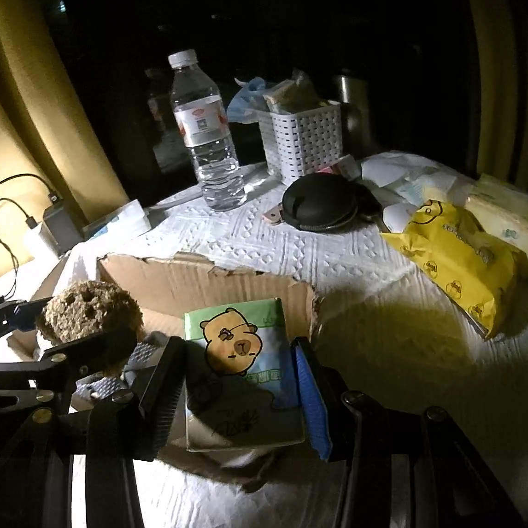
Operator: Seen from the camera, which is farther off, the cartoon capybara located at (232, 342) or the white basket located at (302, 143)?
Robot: white basket
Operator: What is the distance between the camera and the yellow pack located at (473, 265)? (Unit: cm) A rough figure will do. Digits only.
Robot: 17
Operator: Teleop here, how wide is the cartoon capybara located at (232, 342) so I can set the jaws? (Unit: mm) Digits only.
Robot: 22
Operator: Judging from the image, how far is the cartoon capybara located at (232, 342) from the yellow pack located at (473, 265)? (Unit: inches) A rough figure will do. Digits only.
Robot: 8
